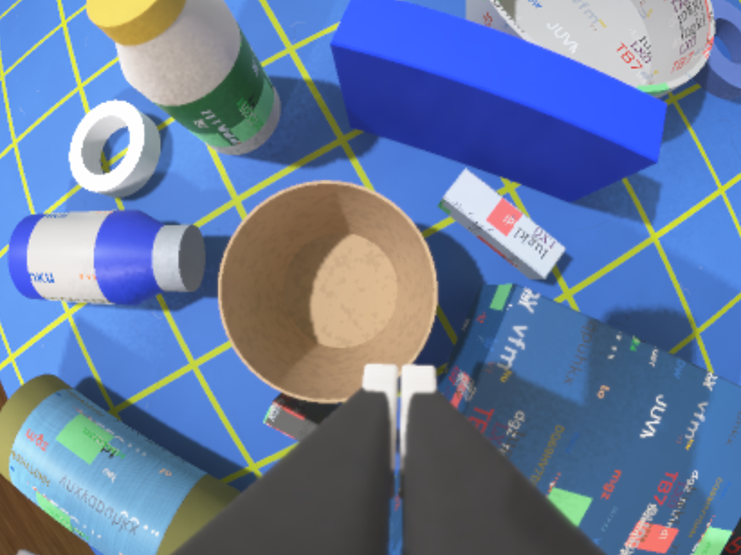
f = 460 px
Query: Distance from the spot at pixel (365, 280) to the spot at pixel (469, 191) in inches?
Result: 2.4 inches.
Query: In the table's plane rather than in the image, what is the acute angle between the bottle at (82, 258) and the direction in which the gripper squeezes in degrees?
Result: 1 deg.
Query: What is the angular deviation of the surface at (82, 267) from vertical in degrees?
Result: 75 deg.
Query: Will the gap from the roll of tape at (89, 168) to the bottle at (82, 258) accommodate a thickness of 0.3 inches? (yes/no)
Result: Yes.
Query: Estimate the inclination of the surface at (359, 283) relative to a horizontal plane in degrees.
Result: 0 deg.
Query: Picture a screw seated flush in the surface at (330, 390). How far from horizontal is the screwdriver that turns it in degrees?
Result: 9 deg.
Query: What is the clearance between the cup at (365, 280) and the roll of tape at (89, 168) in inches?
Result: 3.3 inches.
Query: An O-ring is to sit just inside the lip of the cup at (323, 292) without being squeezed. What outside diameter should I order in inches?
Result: 3.0 inches.
